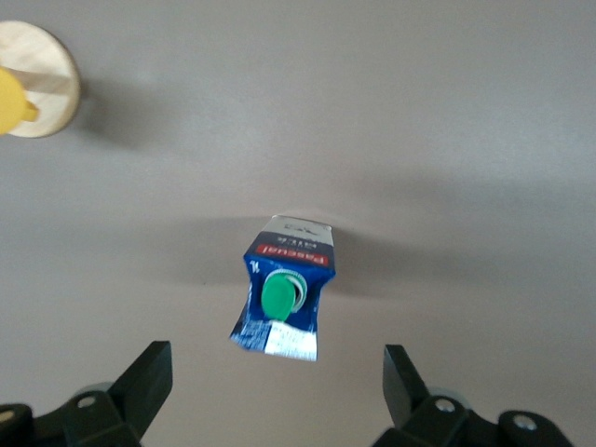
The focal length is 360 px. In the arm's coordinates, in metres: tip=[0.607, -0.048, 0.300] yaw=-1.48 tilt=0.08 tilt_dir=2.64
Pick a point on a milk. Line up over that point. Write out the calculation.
Milk: pixel (284, 288)
Spot straight below the gripper: (292, 295)
Error right in the picture: about -0.006 m
Error up in the picture: about 0.005 m
Picture right, in the arm's axes = (cos(yaw), sin(yaw)) = (cos(-1.48), sin(-1.48)) = (0.091, -0.996)
Picture up, in the arm's axes = (-sin(yaw), cos(yaw)) = (0.996, 0.091)
Move = error right * picture right + error up * picture up = -0.006 * (0.091, -0.996) + 0.005 * (0.996, 0.091) = (0.004, 0.006) m
Goal = tip + move = (0.607, -0.048) + (0.004, 0.006) = (0.611, -0.042) m
Length of the move = sqrt(0.004^2 + 0.006^2) = 0.007 m
Already lined up (within 0.02 m)? 0.007 < 0.02, so yes
